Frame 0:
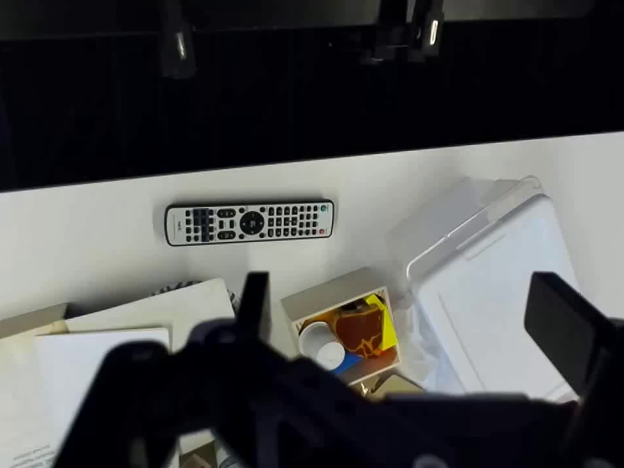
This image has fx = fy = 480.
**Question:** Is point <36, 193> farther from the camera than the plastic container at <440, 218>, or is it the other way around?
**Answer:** From the camera's viewpoint, the farther of point <36, 193> and the plastic container at <440, 218> is the plastic container at <440, 218>.

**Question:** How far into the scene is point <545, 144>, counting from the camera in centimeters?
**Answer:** From the lens, point <545, 144> is about 69.4 cm away.

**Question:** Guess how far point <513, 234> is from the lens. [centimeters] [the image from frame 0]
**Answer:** The distance between the lens and point <513, 234> is 56.7 cm.

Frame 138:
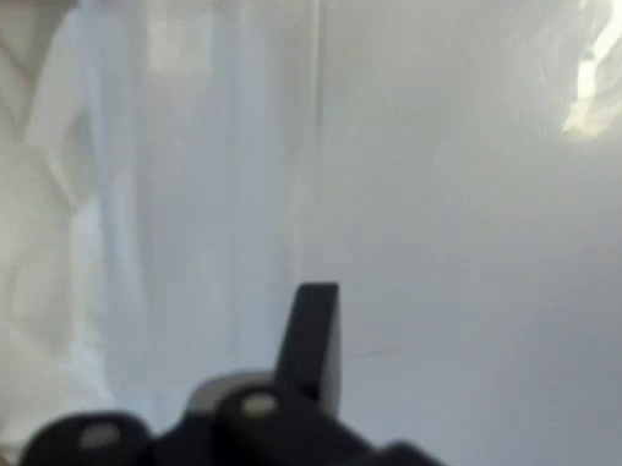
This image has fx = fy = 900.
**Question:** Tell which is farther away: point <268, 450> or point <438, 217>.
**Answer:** Comparing how far point <268, 450> and point <438, 217> are from the camera, the farther is point <438, 217>.

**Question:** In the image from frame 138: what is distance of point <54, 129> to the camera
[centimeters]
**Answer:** The range from the camera to point <54, 129> is 22.8 cm.

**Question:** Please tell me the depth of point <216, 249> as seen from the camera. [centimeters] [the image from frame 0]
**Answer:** Point <216, 249> sits 59.4 cm from the camera.

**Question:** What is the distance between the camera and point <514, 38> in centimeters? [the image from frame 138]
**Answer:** The camera sees point <514, 38> at a depth of 23.1 cm.

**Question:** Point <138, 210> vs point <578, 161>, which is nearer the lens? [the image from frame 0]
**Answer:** Of point <578, 161> and point <138, 210>, the one nearer the lens is point <138, 210>.

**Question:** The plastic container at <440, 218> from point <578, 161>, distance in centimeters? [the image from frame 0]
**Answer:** As the crow flies, the plastic container at <440, 218> to point <578, 161> is 27.4 cm.

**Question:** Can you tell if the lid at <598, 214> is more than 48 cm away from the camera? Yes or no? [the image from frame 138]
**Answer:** no

